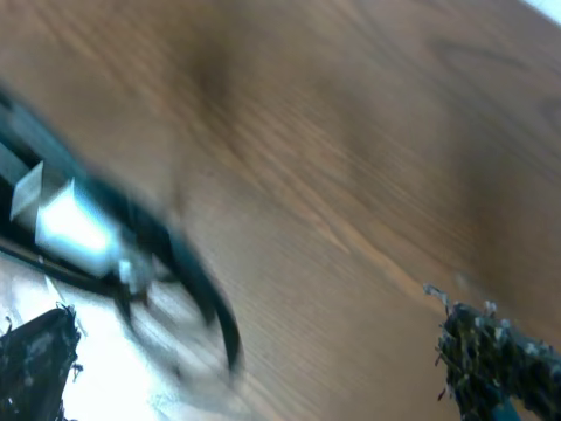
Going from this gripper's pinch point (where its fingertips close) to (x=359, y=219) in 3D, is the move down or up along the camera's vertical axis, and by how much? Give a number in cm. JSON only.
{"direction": "up", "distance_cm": 2.6}

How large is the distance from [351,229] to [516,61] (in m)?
0.263

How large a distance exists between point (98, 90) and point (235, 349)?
0.981 feet

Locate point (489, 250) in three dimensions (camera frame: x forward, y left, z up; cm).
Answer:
(40.5, -21.3, -4.1)

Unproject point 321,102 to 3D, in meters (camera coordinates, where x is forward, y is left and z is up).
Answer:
(0.405, -0.043, 0.114)

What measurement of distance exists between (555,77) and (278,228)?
346 mm

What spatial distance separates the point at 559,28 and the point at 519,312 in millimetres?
315

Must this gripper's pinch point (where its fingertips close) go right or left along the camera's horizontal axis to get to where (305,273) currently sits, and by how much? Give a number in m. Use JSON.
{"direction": "right", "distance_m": 0.032}

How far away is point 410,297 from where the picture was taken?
39.2 centimetres

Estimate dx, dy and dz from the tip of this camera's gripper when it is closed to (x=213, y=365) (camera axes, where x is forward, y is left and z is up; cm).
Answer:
(27.0, 5.8, -11.6)

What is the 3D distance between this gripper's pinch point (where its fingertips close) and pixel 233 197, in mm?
297

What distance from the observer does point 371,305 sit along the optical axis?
1.270 ft

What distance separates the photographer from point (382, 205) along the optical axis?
0.400m

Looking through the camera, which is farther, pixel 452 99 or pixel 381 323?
pixel 452 99

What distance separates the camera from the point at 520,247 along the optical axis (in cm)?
40.9

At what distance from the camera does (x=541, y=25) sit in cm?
43.9

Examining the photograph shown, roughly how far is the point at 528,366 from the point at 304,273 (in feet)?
1.032

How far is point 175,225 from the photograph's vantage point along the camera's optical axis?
14.78 inches

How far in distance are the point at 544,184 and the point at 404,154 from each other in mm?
151

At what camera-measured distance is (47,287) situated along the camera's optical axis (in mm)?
356

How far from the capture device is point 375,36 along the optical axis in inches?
16.51

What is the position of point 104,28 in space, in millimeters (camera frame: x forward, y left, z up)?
(389, 188, 195)

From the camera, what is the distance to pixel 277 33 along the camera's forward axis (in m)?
0.408

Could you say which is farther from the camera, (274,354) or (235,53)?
(235,53)
